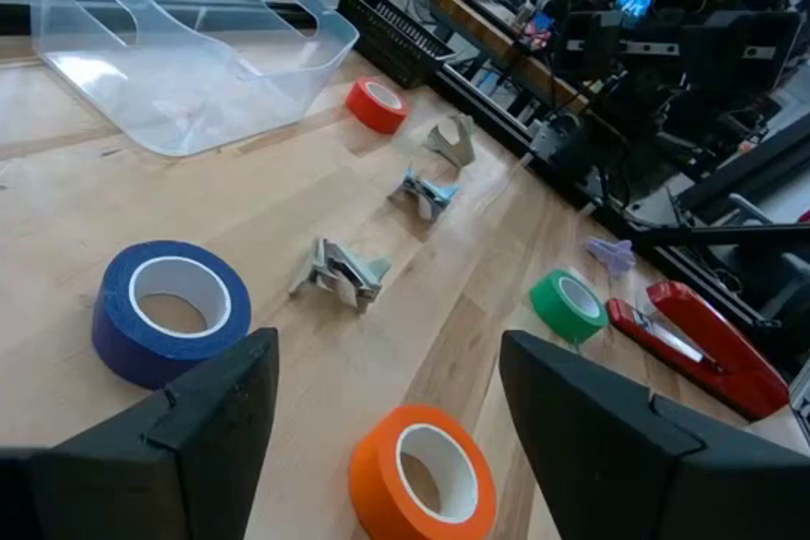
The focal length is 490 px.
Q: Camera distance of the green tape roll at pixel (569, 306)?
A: 39.1 cm
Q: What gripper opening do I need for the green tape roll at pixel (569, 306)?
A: 5.9 cm
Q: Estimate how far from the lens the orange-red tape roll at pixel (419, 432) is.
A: 22.8 cm
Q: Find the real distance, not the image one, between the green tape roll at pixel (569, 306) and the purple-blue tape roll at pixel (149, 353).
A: 32.9 cm
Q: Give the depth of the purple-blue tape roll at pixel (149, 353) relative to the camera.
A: 18.4 cm
